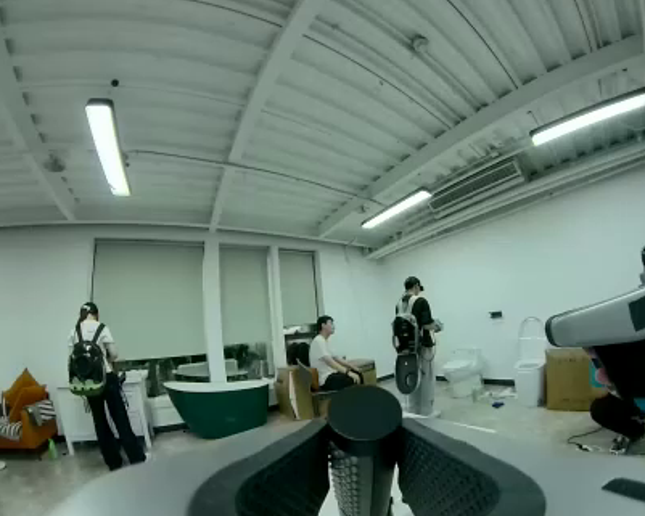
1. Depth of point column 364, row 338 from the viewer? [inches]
161.7 inches.
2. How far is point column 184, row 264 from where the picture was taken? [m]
3.228 metres, roughly.
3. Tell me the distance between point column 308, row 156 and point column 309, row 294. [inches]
About 90.6 inches.
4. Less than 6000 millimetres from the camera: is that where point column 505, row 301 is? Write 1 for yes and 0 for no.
1
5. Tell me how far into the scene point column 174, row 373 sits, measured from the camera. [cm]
Depth: 275.6 centimetres.
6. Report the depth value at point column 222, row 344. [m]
Looks like 3.093 metres.
